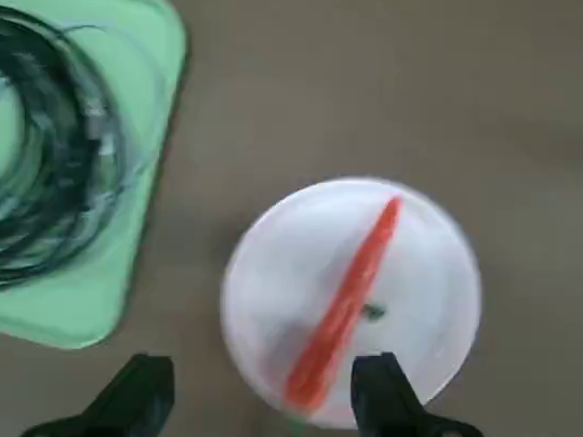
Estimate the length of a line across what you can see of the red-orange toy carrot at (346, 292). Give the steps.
Real size ≈ 16.1 cm
Opposite edges: (296, 410), (384, 206)
Size in pixels = √((384 − 296)² + (410 − 206)²) = 222 px
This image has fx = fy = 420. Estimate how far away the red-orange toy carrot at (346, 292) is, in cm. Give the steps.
Depth = focal length × real size / size in pixels = 420 × 16.1 / 222 = 30.5 cm
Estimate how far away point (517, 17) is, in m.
0.30
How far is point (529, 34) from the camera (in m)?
0.30
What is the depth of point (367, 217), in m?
0.31
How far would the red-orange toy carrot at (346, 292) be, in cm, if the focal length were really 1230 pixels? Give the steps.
Depth = focal length × real size / size in pixels = 1230 × 16.1 / 222 = 89.2 cm
